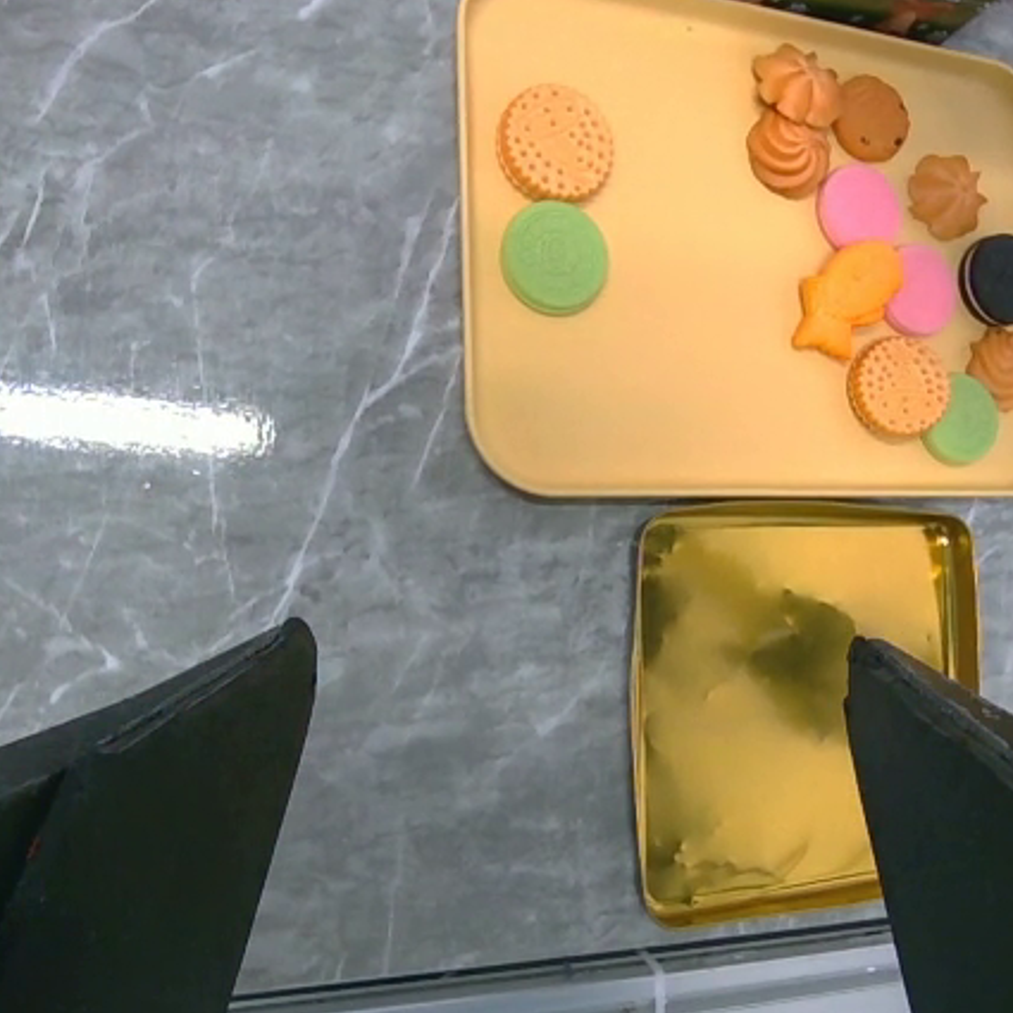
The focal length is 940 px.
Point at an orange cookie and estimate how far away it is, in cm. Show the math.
Position in the image: (551, 137)
Edges: (496, 138), (613, 146)
Span in pixels = √((613 − 496)² + (146 − 138)²) = 117 px
Actual span ≈ 4.8 cm
Distance from the camera = focal length × actual span ÷ span in pixels = 940 × 4.8 ÷ 117 = 38.6 cm
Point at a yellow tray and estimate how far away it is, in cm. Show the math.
Position in the image: (756, 594)
Edges: (805, 504), (805, 909)
Span in pixels = 909 − 504 = 405 px
Actual span ≈ 18.0 cm
Distance from the camera = focal length × actual span ÷ span in pixels = 940 × 18.0 ÷ 405 = 41.8 cm
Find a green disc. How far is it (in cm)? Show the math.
Position in the image: (551, 249)
Edges: (554, 201), (554, 313)
Span in pixels = 313 − 201 = 112 px
Actual span ≈ 4.6 cm
Distance from the camera = focal length × actual span ÷ span in pixels = 940 × 4.6 ÷ 112 = 38.6 cm
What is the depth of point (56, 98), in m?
0.322
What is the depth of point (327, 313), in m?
0.353
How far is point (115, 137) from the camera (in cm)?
32.8
